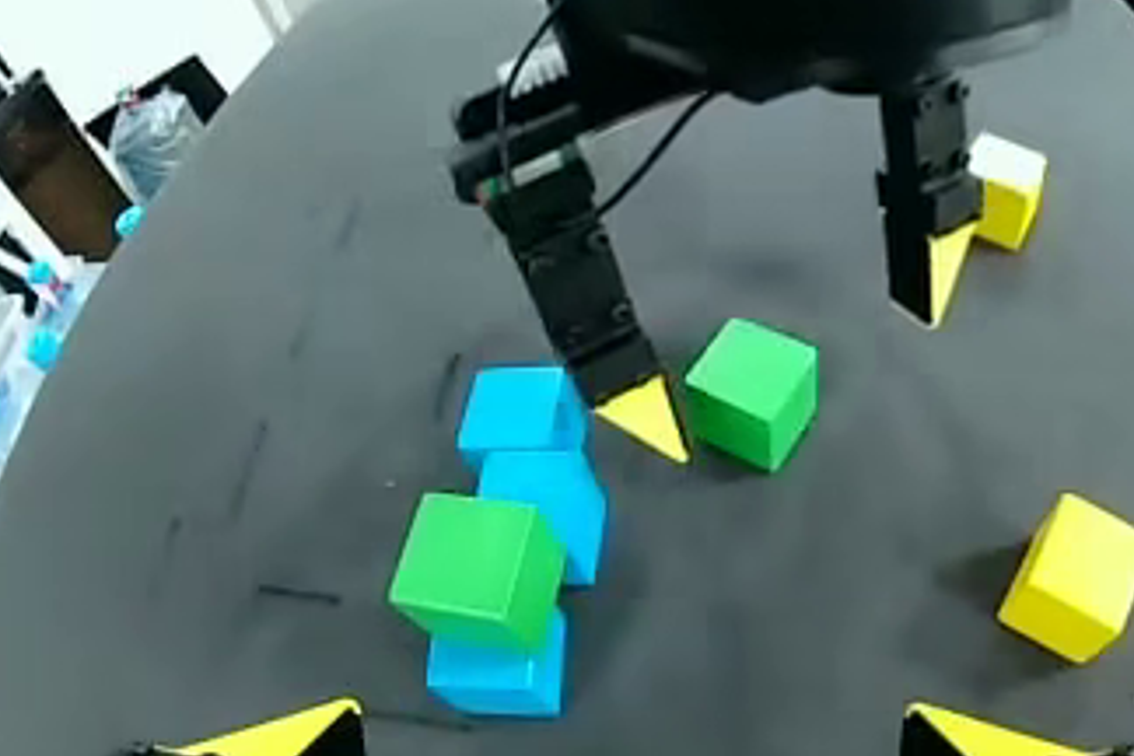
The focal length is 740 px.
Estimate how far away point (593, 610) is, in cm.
21.6
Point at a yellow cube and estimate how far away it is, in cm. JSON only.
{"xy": [1079, 572], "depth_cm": 16.1}
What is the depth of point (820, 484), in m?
0.22
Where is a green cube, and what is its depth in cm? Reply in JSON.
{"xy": [754, 386], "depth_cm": 21.1}
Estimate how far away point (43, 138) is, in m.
1.24
